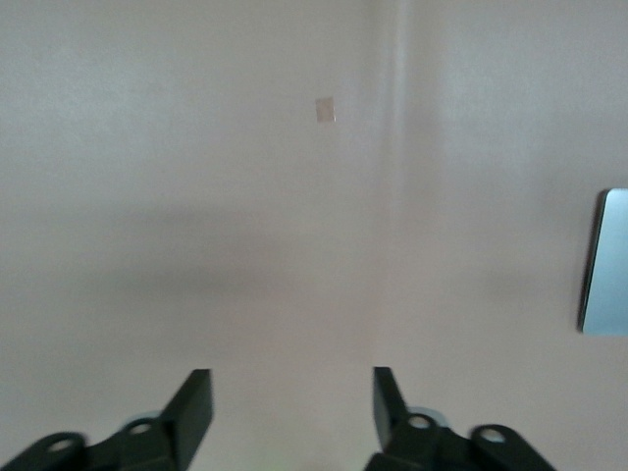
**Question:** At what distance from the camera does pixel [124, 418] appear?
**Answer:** Roughly 60.7 centimeters

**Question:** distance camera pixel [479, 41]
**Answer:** Roughly 46.0 centimeters

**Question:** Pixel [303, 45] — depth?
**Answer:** Roughly 46.6 centimeters

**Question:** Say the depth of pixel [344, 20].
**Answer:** Roughly 45.8 centimeters

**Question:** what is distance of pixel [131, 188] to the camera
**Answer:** Roughly 51.7 centimeters

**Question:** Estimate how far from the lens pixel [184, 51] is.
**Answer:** Roughly 47.2 centimeters

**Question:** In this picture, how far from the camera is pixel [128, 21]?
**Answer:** Roughly 46.5 centimeters

